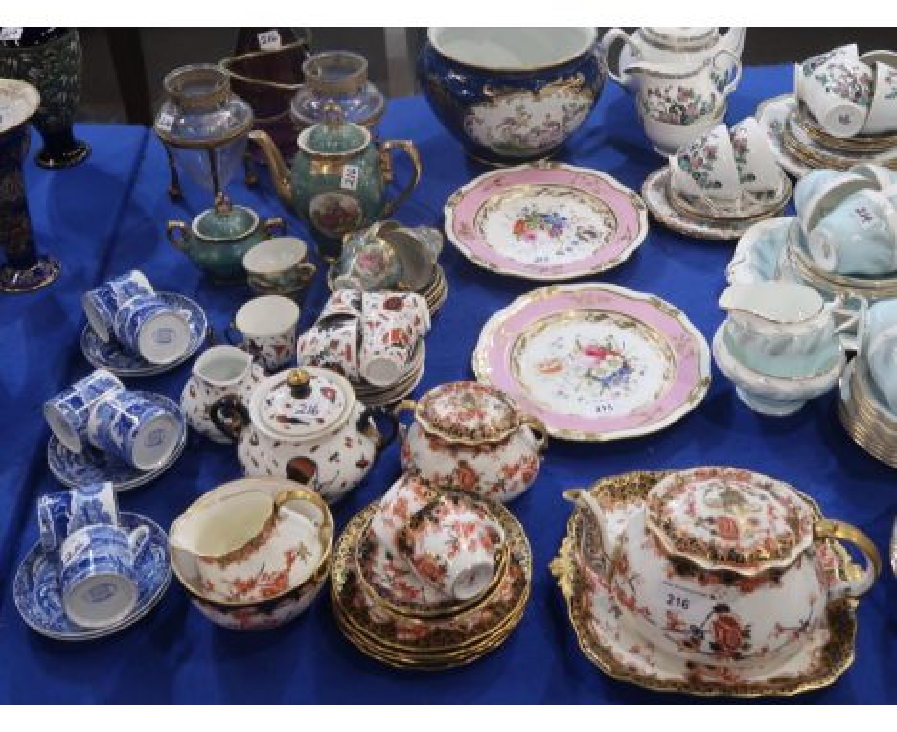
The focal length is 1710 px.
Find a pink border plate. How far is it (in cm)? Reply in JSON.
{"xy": [608, 301], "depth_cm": 176.4}
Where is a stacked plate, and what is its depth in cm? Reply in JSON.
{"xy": [422, 619], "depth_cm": 140.3}
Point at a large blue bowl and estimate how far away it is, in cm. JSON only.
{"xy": [512, 87], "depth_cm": 189.4}
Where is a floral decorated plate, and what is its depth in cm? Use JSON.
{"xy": [667, 665], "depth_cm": 138.0}
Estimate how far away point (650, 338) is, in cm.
171.9
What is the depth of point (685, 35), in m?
2.00
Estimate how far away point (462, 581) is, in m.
1.38
